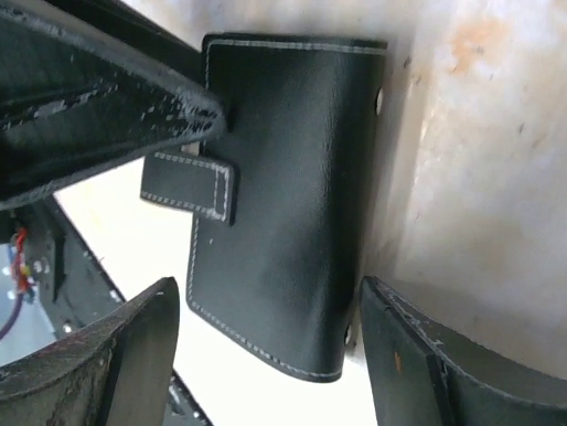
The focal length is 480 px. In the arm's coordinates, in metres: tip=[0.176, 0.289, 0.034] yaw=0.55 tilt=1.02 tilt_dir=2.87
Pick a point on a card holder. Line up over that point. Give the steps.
Card holder: pixel (271, 185)
Spot straight below the gripper: (285, 283)
Gap right in the image ≈ -0.006 m
Gap up in the image ≈ 0.031 m
Image right, in the arm's axes = (cos(yaw), sin(yaw)) = (cos(0.55), sin(0.55)) = (0.853, 0.523)
Image up, in the arm's axes = (-sin(yaw), cos(yaw)) = (-0.523, 0.853)
Move = gap right × image right + gap up × image up = -0.006 × (0.853, 0.523) + 0.031 × (-0.523, 0.853) = (-0.021, 0.023) m
Target = tip + move = (0.176, 0.289) + (-0.021, 0.023) = (0.155, 0.312) m
Length of the move = √((-0.021)² + 0.023²) = 0.031 m
Lined up already (within 0.02 m)? 0.031 ≥ 0.02, so no
